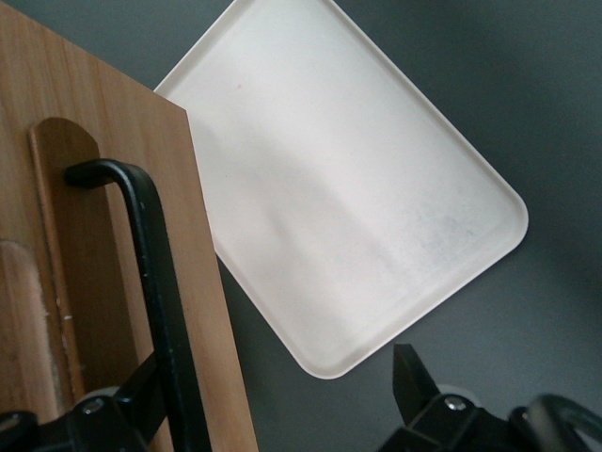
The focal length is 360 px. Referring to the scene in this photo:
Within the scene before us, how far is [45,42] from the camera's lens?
148 mm

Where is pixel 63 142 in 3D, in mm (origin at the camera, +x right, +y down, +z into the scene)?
(-93, -32, 138)

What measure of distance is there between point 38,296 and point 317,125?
31.0 centimetres

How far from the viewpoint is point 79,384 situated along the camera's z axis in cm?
12.1

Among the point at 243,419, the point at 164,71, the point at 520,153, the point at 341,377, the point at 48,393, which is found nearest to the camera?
the point at 48,393

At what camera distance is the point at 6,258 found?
11.9 centimetres

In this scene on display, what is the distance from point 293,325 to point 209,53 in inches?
12.70

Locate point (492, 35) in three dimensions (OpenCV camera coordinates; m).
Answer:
(0.174, -0.178, 0.334)

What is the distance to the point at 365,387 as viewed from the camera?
37.3 centimetres

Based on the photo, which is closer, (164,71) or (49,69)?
(49,69)

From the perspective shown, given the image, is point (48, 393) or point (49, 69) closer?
point (48, 393)

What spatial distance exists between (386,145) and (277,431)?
1.089 ft

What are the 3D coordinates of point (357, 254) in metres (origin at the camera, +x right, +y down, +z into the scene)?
(0.054, 0.029, 0.372)

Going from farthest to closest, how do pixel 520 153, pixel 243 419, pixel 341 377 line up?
1. pixel 341 377
2. pixel 520 153
3. pixel 243 419

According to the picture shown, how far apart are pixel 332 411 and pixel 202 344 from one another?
0.248 m

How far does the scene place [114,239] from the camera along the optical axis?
0.151 metres

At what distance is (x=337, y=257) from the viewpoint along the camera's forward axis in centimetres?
37.7

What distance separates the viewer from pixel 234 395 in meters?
0.208

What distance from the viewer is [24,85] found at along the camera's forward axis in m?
0.135

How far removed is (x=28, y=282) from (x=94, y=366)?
1.45 inches

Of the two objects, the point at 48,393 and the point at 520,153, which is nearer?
the point at 48,393

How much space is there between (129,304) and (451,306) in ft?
0.972

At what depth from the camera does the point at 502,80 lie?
0.332 m
